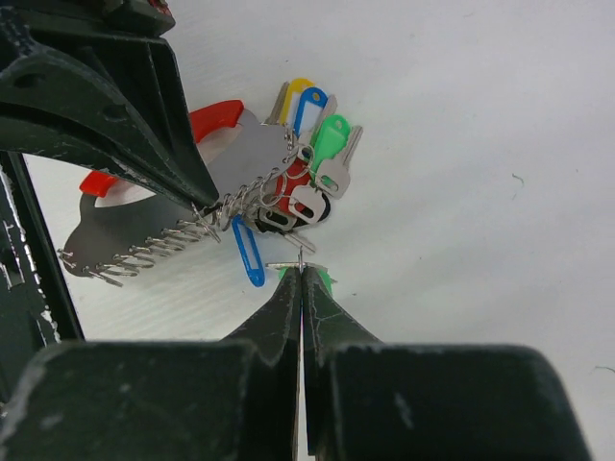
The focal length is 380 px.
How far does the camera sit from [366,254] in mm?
247

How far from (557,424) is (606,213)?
0.29 metres

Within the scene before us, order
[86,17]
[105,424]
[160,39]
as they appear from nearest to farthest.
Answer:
[105,424] < [86,17] < [160,39]

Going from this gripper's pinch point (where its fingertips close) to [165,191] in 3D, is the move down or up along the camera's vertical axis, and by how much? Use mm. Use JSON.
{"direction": "up", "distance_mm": 36}

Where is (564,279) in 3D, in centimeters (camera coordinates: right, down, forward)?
(17.0, 3.2, 24.6)

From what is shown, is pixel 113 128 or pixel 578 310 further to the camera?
pixel 578 310

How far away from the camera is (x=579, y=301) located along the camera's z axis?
0.803 ft

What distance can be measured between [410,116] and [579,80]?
12.4 cm

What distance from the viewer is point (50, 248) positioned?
24.5 centimetres

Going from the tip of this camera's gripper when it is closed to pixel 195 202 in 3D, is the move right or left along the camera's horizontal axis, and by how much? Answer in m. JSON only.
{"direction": "left", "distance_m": 0.055}

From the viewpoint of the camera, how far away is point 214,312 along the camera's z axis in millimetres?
242

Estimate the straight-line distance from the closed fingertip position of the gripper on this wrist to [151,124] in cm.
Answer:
9.2

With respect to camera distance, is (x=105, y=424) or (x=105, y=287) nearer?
(x=105, y=424)

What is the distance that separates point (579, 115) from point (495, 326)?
158 millimetres

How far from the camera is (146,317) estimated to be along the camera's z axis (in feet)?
0.79

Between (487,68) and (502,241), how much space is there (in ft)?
0.40

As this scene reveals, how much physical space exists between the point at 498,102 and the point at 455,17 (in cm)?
6.9

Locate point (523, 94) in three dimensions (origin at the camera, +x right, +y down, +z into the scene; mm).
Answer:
(151, -96, 259)

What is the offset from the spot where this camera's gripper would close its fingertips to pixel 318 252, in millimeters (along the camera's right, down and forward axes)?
(9, -4, 97)

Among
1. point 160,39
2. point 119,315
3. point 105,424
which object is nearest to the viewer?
point 105,424

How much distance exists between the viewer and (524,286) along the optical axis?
0.24 metres

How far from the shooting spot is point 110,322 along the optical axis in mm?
241

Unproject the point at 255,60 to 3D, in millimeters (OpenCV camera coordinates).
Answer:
(-36, -119, 260)

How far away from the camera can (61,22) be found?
4.20 inches

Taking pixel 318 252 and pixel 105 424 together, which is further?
pixel 318 252

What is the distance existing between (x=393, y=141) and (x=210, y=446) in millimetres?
248

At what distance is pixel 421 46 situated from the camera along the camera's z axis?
262mm
